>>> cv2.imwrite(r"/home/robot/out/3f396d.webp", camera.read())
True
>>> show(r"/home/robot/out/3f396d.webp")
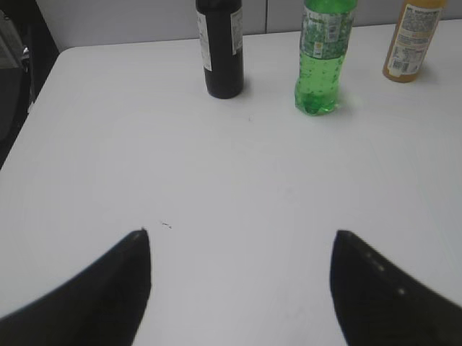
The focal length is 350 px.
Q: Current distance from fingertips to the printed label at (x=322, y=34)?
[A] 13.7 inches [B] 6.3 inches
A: [A] 13.7 inches
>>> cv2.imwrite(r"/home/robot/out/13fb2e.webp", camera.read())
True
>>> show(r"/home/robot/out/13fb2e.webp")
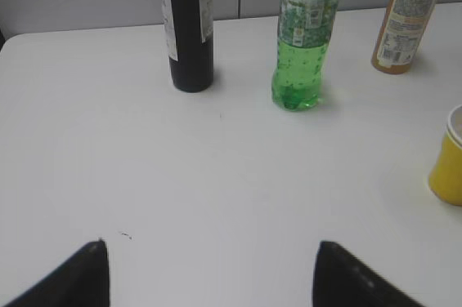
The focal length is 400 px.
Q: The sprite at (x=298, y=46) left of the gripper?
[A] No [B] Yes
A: [A] No
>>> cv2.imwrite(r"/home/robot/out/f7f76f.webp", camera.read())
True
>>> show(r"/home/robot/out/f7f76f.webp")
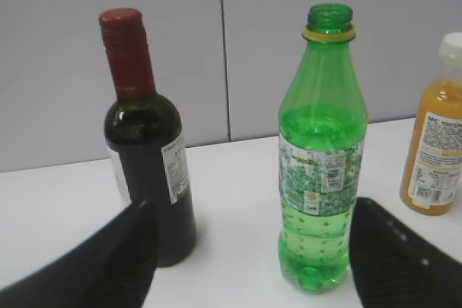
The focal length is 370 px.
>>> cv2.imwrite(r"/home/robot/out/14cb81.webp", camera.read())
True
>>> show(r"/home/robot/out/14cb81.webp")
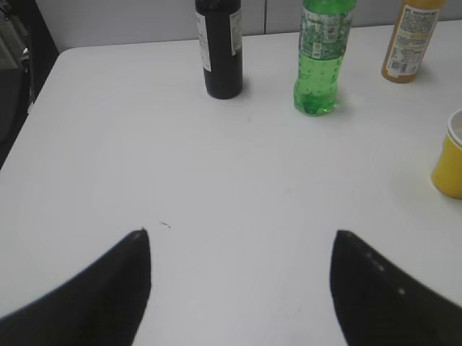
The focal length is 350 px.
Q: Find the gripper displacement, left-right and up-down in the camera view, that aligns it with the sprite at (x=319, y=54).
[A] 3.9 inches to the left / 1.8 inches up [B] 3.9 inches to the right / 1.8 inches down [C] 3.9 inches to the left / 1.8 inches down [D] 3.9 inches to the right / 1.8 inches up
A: [D] 3.9 inches to the right / 1.8 inches up
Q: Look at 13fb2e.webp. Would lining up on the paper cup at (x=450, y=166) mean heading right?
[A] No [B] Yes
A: [B] Yes
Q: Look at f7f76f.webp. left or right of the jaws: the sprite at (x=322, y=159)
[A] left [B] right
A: [B] right
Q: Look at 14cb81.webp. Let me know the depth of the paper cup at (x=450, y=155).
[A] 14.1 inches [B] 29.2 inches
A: [A] 14.1 inches
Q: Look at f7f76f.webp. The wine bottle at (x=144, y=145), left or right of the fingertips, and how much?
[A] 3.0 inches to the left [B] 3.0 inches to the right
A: [A] 3.0 inches to the left
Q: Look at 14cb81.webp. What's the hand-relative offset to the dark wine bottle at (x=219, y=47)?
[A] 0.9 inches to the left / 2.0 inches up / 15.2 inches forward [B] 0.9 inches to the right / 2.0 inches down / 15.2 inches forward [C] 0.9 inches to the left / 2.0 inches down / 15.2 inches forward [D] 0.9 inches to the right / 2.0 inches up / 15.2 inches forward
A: [A] 0.9 inches to the left / 2.0 inches up / 15.2 inches forward
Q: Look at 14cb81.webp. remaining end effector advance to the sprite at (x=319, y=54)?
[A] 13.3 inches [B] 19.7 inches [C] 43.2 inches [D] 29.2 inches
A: [A] 13.3 inches
